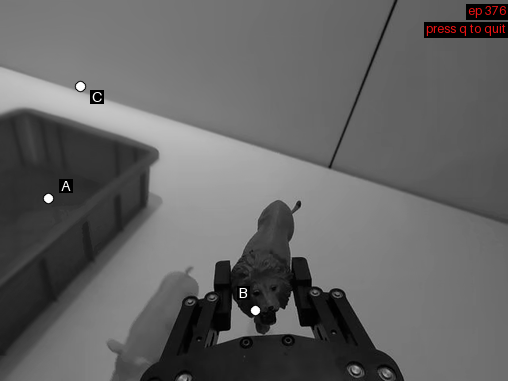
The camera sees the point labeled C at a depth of 60.8 centimeters.
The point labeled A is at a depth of 34.4 centimeters.
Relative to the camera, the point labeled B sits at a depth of 14.8 centimeters.
